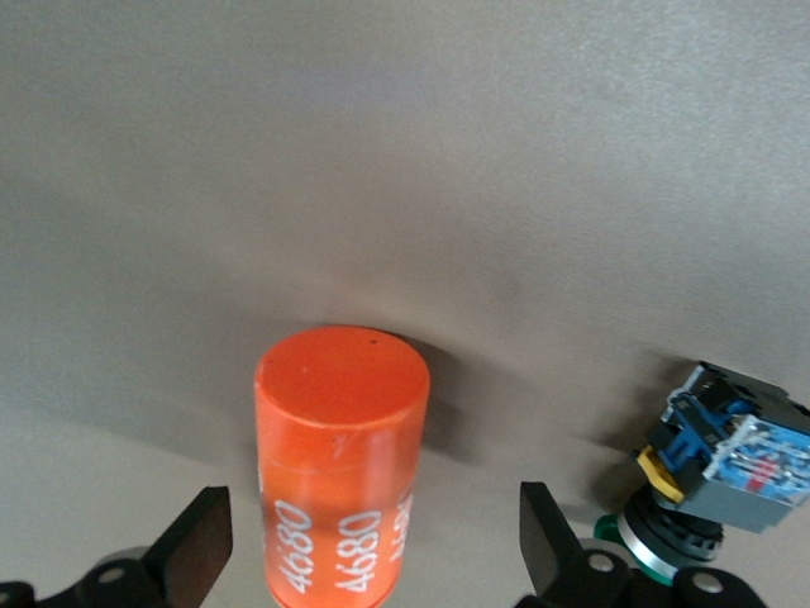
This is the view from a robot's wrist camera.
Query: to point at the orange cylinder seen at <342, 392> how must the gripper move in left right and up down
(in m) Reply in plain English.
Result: The horizontal and vertical correction to target the orange cylinder seen at <342, 392> is 0.007m to the left and 0.045m up.
